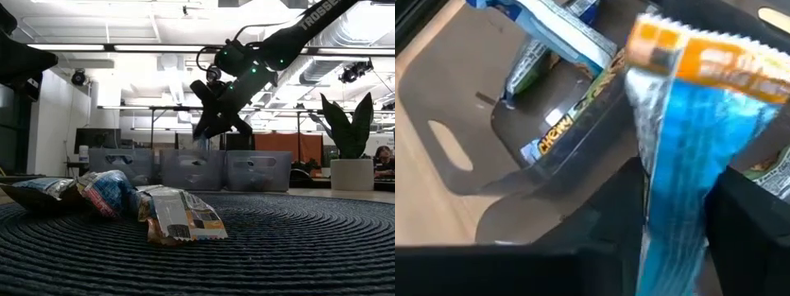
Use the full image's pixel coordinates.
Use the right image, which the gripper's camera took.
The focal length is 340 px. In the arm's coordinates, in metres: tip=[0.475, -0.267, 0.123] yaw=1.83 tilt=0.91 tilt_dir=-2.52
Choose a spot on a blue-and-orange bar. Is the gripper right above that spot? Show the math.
Blue-and-orange bar: pixel (691, 148)
Going straight down, the gripper lands at: (671, 170)
Error right in the image ≈ 0.014 m
Error up in the image ≈ -0.004 m
Image right, in the arm's axes = (cos(yaw), sin(yaw)) = (cos(1.83), sin(1.83)) = (-0.256, 0.967)
Image up, in the arm's axes = (-sin(yaw), cos(yaw)) = (-0.967, -0.256)
Move = error right × image right + error up × image up = 0.014 × (-0.256, 0.967) + (-0.004) × (-0.967, -0.256) = (0.000, 0.015) m
Target = tip + move = (0.475, -0.267) + (0.000, 0.015) = (0.475, -0.252) m
Length of the move = √(0.000² + 0.015²) = 0.015 m
Lined up (within 0.02 m)? 0.015 < 0.02, so yes
